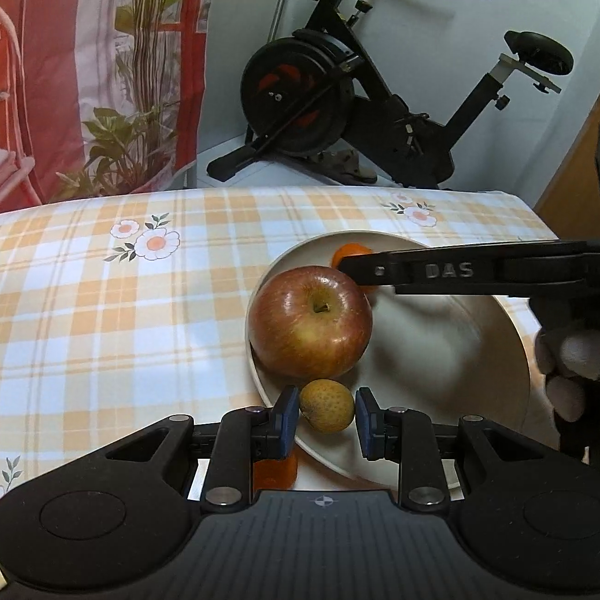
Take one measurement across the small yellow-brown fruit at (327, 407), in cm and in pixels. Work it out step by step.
Actual size: about 2.4 cm
Edge pixels: (327, 379), (327, 432)
Apparent size = 432 - 379 = 53 px
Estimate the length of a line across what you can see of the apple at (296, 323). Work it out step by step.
Actual size: about 6.4 cm
Edge pixels: (248, 325), (372, 320)
Apparent size = sqrt((372 - 248)^2 + (325 - 320)^2) = 124 px
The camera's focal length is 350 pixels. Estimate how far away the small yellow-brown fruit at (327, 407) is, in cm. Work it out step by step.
Depth = focal length * actual size / apparent size = 350 * 2.4 / 53 = 15.8 cm
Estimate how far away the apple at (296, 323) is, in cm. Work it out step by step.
Depth = focal length * actual size / apparent size = 350 * 6.4 / 124 = 18.1 cm
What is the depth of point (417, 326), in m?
0.249
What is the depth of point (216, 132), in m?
1.250
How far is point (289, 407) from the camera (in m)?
0.123
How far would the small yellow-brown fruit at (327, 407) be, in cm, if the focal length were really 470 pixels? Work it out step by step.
Depth = focal length * actual size / apparent size = 470 * 2.4 / 53 = 21.3 cm
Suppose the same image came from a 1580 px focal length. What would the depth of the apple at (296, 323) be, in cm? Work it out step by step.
Depth = focal length * actual size / apparent size = 1580 * 6.4 / 124 = 81.5 cm
